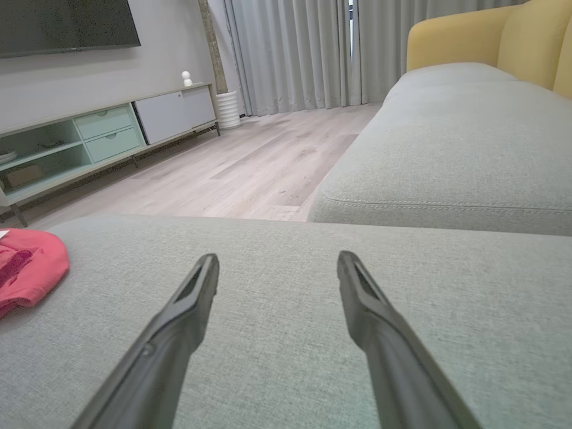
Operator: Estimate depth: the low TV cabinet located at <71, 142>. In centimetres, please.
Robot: Roughly 175.2 cm.
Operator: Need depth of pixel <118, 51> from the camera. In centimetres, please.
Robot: Roughly 232.1 cm.
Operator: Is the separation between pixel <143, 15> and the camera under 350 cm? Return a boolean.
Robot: True
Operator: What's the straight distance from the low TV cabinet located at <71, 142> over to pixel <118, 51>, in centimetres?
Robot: Roughly 101.5 cm.
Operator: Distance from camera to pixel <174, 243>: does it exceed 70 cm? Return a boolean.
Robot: False
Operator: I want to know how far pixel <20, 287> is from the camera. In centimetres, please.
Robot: Roughly 24.3 cm.
